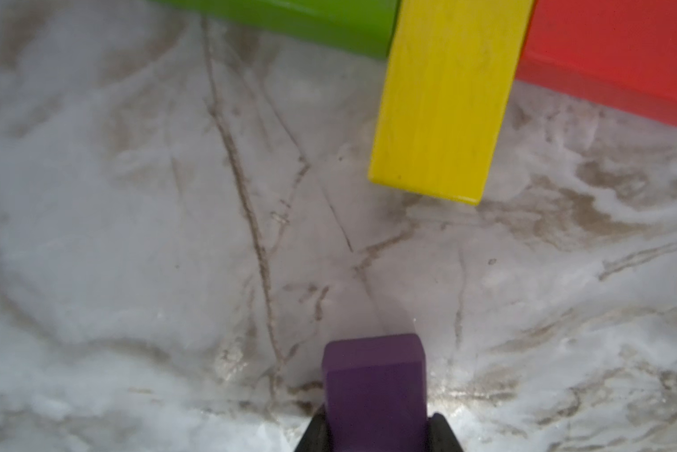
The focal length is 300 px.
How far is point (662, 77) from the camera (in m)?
0.070
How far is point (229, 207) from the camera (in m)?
0.084
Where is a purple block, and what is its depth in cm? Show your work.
Location: (374, 375)
Endpoints: (330, 428), (426, 424)
Size in the image = sqrt((426 - 330)^2 + (428 - 424)^2) = 96 px
Real size: about 2.7 cm
Distance from the camera = focal length * real size / size in the image = 300 * 2.7 / 96 = 8.4 cm
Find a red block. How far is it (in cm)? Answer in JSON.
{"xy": [662, 51], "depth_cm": 6.9}
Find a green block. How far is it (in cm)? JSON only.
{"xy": [336, 13], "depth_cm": 6.3}
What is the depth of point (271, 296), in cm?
9.1
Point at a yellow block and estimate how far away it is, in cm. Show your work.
Location: (461, 21)
Endpoints: (388, 69), (508, 93)
Size in the image = sqrt((508 - 388)^2 + (93 - 69)^2) = 122 px
Real size: about 2.8 cm
Distance from the camera = focal length * real size / size in the image = 300 * 2.8 / 122 = 6.9 cm
